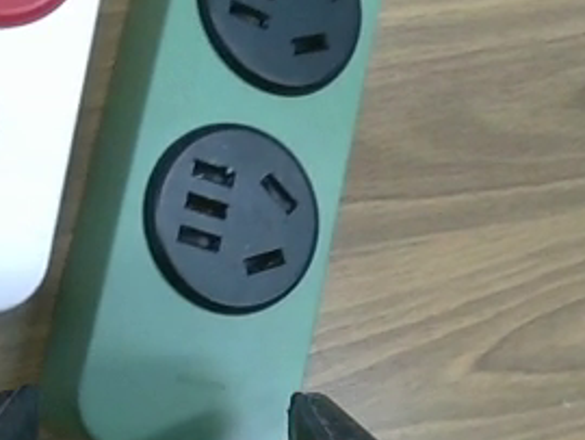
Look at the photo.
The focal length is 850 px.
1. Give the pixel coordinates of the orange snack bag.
I can't tell, because I don't see any orange snack bag.
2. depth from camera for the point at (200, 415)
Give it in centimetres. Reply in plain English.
About 15.6 centimetres.
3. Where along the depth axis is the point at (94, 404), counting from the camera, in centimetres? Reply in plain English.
The camera is 14.6 centimetres from the point at (94, 404).
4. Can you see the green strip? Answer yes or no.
Yes
